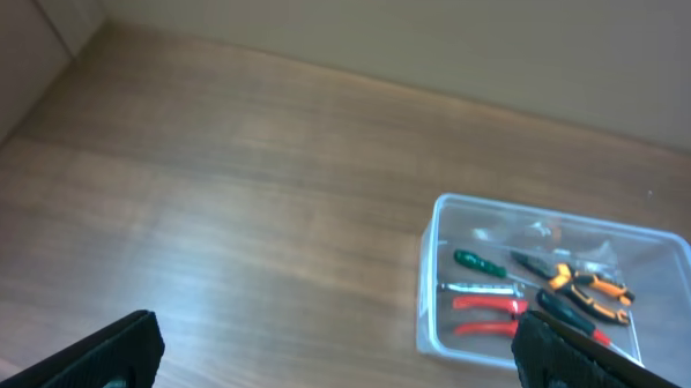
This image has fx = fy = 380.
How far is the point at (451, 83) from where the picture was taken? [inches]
25.7 inches
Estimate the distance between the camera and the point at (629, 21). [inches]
19.6 inches
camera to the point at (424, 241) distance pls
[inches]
20.3 inches
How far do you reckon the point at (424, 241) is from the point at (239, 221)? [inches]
10.2 inches
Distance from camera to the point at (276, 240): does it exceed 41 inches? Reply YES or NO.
NO
